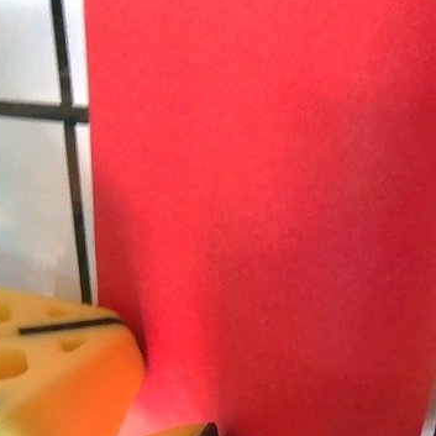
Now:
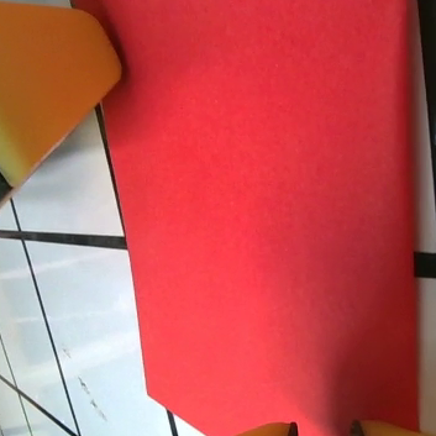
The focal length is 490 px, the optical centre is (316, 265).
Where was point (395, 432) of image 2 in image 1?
on the gripper
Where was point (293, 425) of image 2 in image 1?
on the gripper
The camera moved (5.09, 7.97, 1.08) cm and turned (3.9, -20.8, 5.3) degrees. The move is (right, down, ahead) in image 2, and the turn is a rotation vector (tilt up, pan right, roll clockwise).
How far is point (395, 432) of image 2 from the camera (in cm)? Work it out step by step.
Same point in image 1: it moves with the camera, so can't triangulate
Depth by eye ≈ 8.2 cm
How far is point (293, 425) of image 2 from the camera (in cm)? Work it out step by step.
Same point in image 1: it moves with the camera, so can't triangulate
Depth by eye ≈ 8.8 cm
